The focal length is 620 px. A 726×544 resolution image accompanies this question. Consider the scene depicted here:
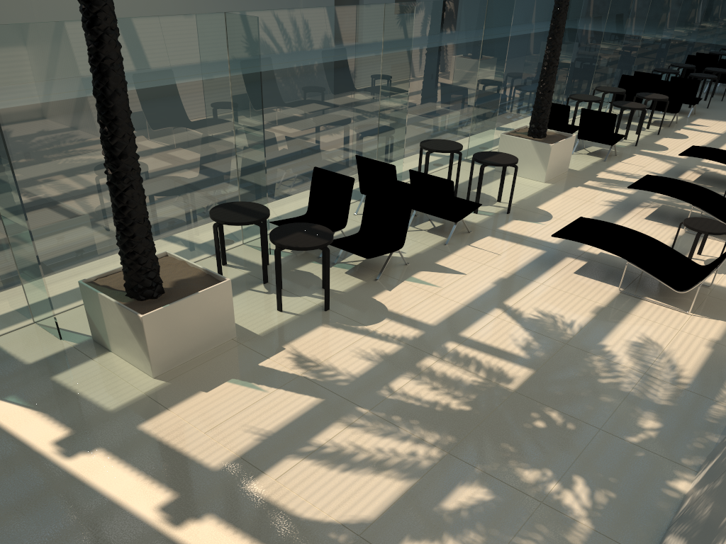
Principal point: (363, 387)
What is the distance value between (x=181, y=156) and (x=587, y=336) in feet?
16.1

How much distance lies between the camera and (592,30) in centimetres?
1392

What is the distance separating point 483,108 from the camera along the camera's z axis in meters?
11.2

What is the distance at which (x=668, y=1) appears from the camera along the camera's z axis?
1574cm

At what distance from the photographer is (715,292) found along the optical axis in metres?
7.58

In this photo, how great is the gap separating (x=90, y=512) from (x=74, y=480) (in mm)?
381

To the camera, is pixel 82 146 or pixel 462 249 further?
pixel 462 249

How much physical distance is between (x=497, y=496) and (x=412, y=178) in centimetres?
522

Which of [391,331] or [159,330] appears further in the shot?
[391,331]

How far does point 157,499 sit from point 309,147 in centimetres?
578

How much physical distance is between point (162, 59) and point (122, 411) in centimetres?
372

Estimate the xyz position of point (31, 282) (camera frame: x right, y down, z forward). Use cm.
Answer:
(-319, -100, 595)

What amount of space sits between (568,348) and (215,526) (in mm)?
4008

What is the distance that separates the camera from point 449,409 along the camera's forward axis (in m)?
5.46

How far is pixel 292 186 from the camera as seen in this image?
8.50m

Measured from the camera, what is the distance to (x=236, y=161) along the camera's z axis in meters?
7.57

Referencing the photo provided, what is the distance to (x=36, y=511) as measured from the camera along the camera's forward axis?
4.32 m

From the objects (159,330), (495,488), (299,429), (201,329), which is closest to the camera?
(495,488)

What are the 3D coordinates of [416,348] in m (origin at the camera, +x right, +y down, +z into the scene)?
(0.54, -0.39, 6.27)

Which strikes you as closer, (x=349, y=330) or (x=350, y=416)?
(x=350, y=416)

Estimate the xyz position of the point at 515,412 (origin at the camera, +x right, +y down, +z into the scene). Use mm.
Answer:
(1348, 227, 5452)

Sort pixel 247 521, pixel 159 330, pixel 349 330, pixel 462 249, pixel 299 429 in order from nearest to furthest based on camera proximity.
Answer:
pixel 247 521 < pixel 299 429 < pixel 159 330 < pixel 349 330 < pixel 462 249

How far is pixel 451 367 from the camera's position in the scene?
5.99 metres
